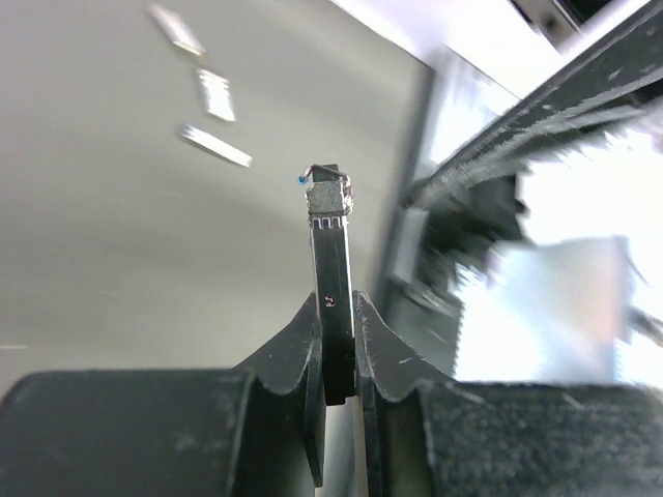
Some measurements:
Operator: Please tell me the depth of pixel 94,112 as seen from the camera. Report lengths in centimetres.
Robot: 37.7 cm.
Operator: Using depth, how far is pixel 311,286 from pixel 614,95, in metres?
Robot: 0.375 m.
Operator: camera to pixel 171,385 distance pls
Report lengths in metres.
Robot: 0.033 m.
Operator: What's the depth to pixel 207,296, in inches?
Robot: 15.5 in.
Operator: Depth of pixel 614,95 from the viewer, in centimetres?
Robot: 9.9 cm.
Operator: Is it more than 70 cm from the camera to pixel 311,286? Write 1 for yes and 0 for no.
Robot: 0
